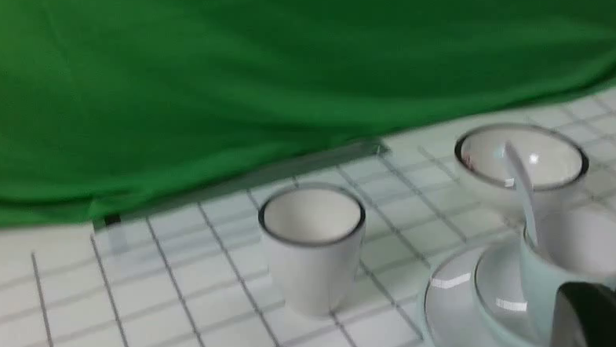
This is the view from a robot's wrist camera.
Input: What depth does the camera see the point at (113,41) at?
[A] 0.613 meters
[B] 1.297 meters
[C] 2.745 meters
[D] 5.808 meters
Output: A
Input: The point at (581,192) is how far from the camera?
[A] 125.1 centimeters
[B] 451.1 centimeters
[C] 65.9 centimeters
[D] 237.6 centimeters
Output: C
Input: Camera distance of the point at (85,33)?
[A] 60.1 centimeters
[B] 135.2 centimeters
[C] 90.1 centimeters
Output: A
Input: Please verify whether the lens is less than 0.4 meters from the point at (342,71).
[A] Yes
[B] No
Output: B
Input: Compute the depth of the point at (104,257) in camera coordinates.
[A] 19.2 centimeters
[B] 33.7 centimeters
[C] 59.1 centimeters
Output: C
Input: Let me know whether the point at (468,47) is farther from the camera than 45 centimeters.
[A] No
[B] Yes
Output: B
